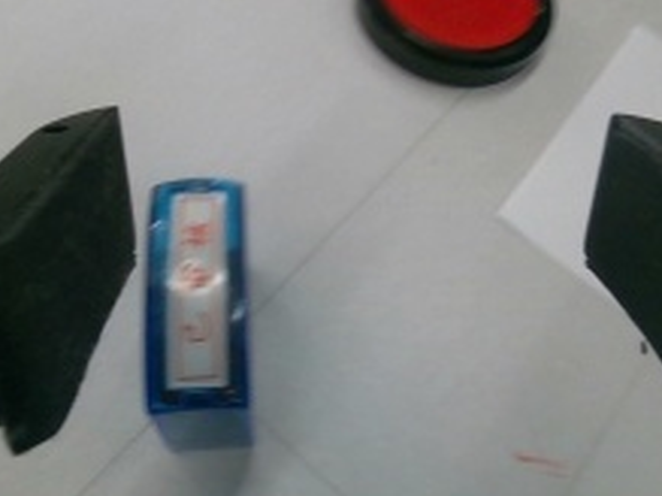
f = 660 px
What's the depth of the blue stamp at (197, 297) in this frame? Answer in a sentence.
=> The blue stamp at (197, 297) is at a depth of 128 mm.
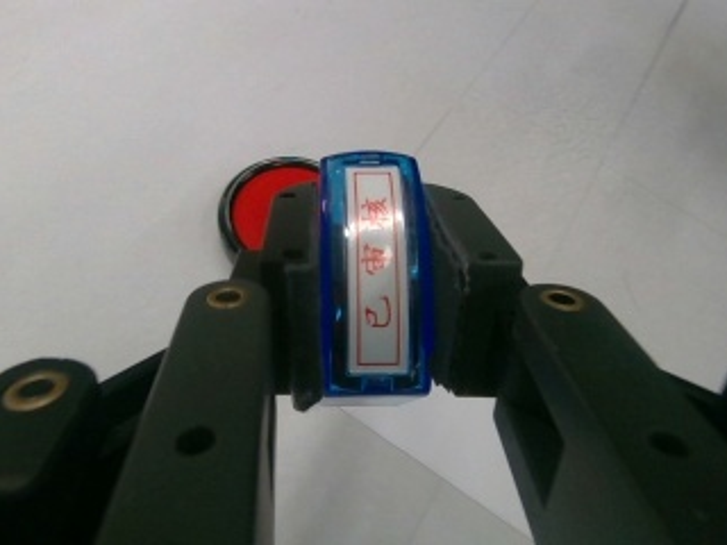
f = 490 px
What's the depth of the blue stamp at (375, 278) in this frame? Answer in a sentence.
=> The blue stamp at (375, 278) is at a depth of 100 mm.
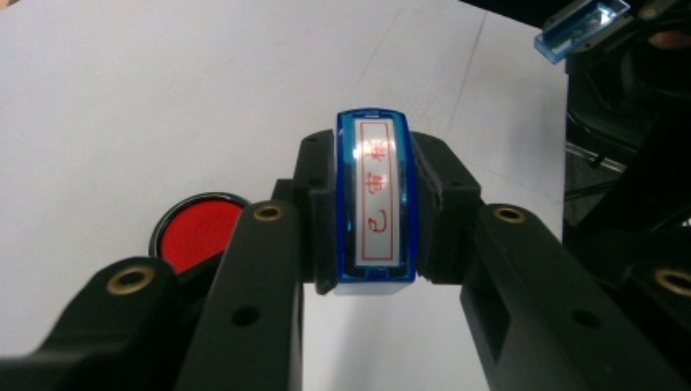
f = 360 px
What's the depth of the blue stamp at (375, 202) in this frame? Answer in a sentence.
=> The blue stamp at (375, 202) is at a depth of 100 mm.
